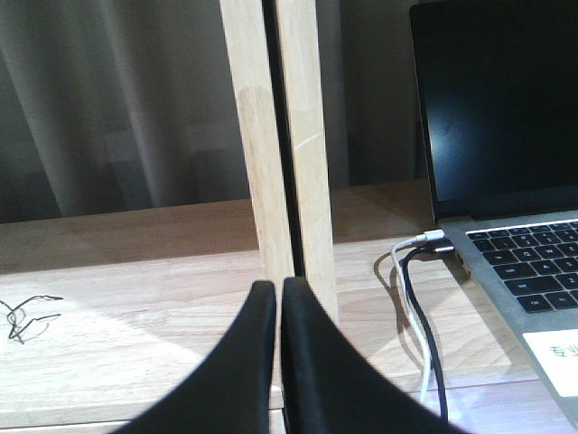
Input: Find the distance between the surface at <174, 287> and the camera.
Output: About 418 mm
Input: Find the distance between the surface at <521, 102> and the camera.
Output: About 440 mm
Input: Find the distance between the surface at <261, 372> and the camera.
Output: About 75 mm
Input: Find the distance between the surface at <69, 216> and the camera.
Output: About 643 mm
